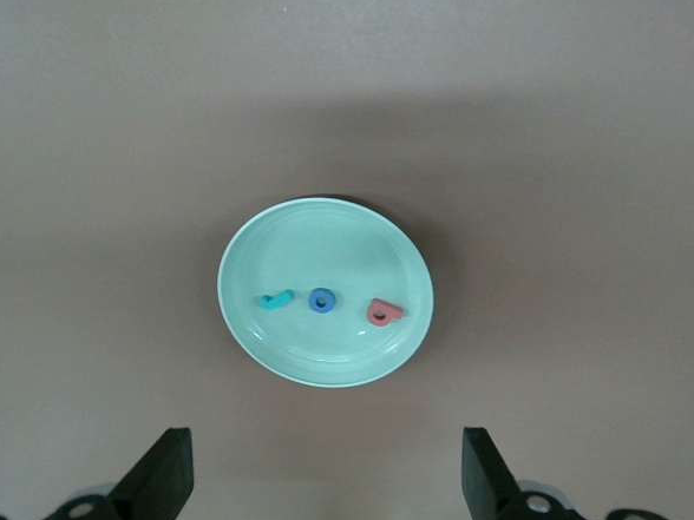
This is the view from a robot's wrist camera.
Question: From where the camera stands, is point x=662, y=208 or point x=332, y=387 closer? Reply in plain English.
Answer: Of point x=662, y=208 and point x=332, y=387, the one in front from the camera's view is point x=662, y=208.

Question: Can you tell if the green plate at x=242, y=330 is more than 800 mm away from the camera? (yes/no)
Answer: no

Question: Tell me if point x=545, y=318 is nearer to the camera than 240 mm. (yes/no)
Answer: no

